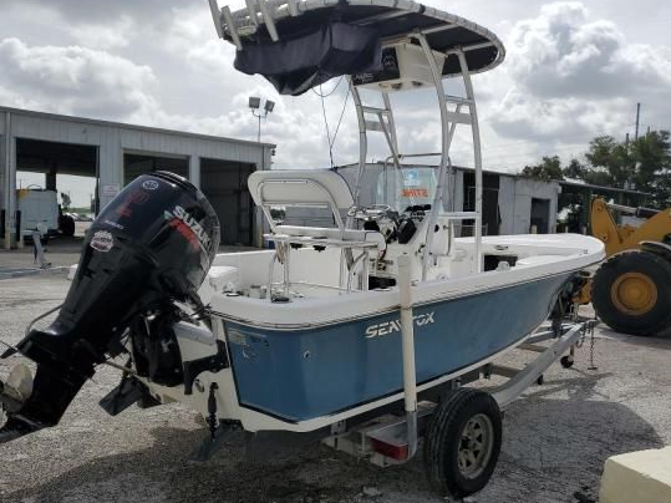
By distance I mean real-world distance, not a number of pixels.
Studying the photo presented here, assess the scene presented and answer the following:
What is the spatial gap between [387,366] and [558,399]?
281cm

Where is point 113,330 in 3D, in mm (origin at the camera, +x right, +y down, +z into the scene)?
(-1063, 379, 2970)

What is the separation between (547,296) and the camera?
480 cm

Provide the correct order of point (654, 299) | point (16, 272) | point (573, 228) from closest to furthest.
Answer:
point (654, 299)
point (16, 272)
point (573, 228)

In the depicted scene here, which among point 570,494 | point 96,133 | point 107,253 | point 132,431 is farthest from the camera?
point 96,133

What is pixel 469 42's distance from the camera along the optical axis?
14.8 feet

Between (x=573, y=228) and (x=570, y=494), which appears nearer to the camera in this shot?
(x=570, y=494)

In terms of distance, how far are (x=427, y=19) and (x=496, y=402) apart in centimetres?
237

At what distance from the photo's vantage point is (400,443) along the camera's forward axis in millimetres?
3165

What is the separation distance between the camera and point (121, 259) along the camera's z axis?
2971 mm

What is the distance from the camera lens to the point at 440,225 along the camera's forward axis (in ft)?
14.6

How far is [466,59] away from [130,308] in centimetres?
325

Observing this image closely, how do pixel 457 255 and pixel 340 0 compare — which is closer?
pixel 340 0

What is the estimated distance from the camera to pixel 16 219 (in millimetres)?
21204

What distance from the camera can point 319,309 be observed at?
8.90 ft

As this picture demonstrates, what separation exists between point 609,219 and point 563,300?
4.05 metres

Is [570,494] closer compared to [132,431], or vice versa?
[570,494]

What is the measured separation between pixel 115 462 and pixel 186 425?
2.36ft

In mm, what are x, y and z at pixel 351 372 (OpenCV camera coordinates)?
(77, 581, 2989)

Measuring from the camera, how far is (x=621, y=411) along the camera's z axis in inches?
200

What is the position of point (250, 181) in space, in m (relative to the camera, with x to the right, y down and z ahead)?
(-0.55, -0.45, 4.03)

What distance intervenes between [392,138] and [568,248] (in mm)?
1804

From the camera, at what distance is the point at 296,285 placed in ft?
15.0
